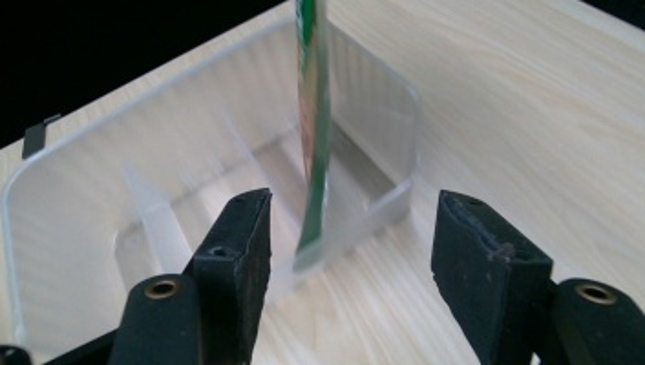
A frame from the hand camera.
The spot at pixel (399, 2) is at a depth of 42 cm.
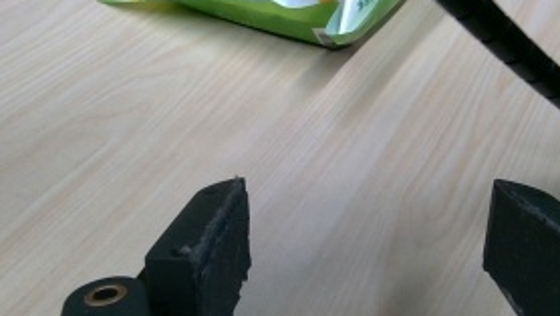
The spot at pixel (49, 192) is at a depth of 21 cm.
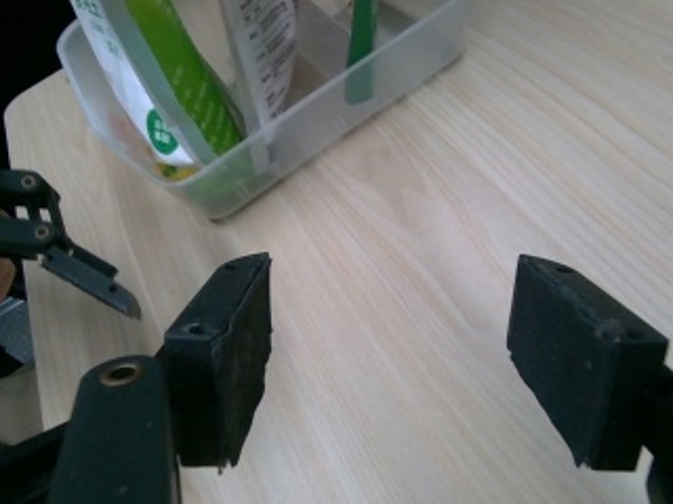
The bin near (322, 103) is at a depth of 27 cm.
